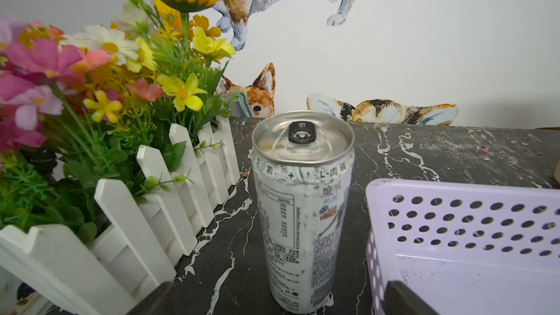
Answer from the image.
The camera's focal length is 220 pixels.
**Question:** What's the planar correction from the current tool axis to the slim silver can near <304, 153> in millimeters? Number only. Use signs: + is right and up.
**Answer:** (10, 47)

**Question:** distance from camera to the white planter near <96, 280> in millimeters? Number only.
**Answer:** 138

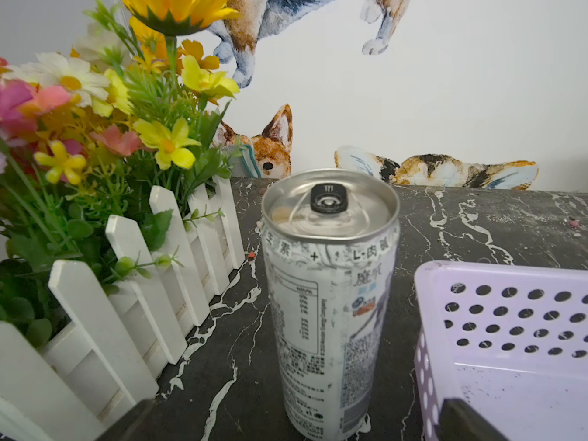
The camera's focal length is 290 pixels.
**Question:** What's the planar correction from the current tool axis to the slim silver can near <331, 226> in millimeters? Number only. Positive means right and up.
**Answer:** (10, 47)

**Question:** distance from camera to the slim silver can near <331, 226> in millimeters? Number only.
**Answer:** 106

